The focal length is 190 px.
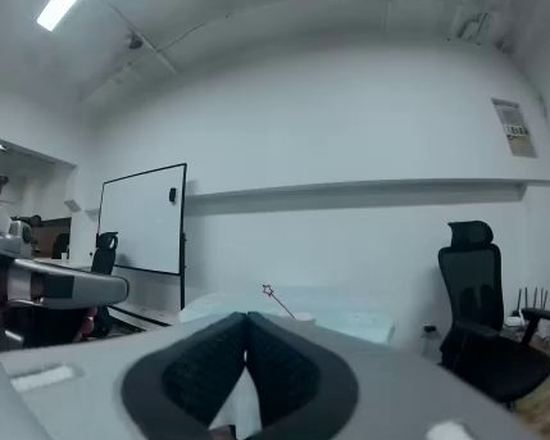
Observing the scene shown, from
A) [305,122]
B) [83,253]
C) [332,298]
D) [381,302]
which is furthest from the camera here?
[83,253]

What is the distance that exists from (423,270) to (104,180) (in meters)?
3.535

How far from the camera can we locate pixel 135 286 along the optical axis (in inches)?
68.96

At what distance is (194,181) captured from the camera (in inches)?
63.34

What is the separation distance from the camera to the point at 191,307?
2.963ft

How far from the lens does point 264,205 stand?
1.626 m

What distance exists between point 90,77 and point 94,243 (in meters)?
2.317

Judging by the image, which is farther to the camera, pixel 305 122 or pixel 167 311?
pixel 167 311

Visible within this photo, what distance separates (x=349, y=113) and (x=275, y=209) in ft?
3.284

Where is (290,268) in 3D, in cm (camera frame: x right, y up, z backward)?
(12.5, -38.5, -151.6)

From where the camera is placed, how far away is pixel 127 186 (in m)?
1.576

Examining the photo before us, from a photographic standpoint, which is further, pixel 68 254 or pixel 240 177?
pixel 68 254

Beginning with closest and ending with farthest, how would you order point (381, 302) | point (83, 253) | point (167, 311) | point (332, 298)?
point (332, 298) → point (381, 302) → point (167, 311) → point (83, 253)

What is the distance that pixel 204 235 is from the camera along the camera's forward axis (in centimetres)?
169.3

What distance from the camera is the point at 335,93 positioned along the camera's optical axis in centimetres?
147.1

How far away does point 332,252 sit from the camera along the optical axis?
1.474m

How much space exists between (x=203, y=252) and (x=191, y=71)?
2.163 m

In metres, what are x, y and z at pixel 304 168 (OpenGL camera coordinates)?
(0.227, 0.385, -1.436)

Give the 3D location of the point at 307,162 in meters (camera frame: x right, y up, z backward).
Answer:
(0.249, 0.436, -1.441)

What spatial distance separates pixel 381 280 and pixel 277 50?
7.765ft

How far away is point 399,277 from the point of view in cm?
135.2

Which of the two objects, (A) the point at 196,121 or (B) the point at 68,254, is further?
(B) the point at 68,254

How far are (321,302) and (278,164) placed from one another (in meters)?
1.015
